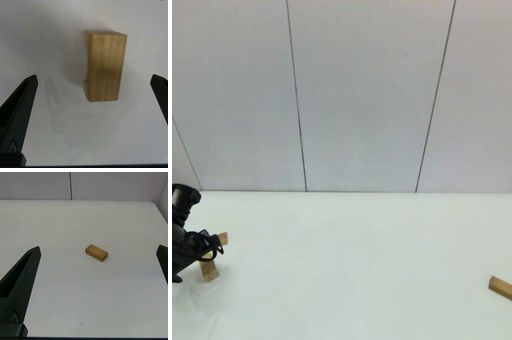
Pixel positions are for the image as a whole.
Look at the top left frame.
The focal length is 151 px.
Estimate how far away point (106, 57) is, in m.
0.123
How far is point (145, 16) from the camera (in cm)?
14.6
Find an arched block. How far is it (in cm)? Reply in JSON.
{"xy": [105, 66], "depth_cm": 12.7}
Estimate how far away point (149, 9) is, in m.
0.143
